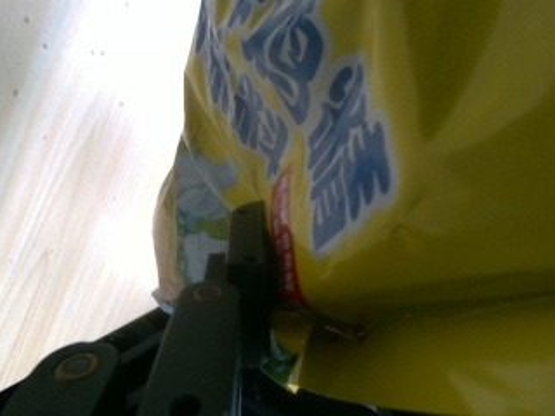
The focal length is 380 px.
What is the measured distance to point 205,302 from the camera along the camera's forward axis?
2.67 inches

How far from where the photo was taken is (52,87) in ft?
0.68

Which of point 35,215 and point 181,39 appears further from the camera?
point 181,39

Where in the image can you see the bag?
(448,174)

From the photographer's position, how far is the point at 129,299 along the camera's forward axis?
14.75 inches

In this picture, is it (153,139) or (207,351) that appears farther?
(153,139)

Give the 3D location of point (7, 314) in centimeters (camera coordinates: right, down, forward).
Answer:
(-18.4, 7.3, 24.4)

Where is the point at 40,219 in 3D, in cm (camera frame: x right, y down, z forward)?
(-15.8, 0.8, 24.1)

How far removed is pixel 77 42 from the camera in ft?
0.69

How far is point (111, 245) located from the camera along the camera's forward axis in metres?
0.31

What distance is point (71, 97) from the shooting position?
22.3 cm

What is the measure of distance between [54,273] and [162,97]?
161mm

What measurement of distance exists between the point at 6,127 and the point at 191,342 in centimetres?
19.8

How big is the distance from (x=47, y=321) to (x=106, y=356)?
274 mm

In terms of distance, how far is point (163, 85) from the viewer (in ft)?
0.99

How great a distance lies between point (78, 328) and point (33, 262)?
9.4 centimetres

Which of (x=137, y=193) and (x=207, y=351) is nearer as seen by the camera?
(x=207, y=351)

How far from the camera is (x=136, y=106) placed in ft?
0.93
